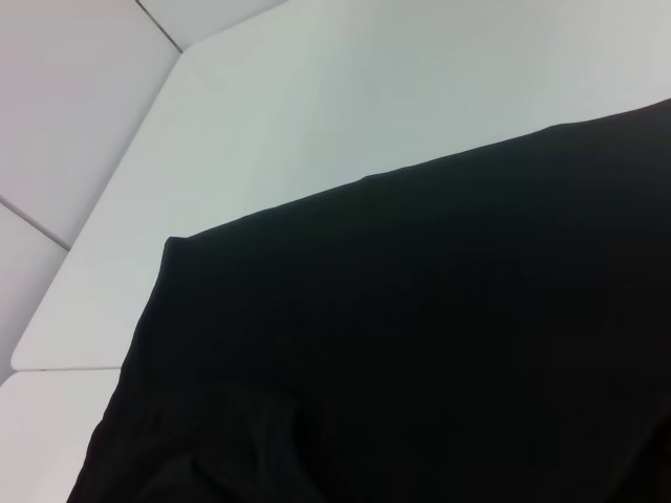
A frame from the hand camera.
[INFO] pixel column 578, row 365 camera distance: 0.368 metres
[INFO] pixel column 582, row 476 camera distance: 0.333 metres
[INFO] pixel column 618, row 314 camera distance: 0.373 metres
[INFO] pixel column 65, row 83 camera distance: 0.848 metres
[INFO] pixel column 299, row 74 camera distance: 0.760 metres
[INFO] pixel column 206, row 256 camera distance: 0.635 metres
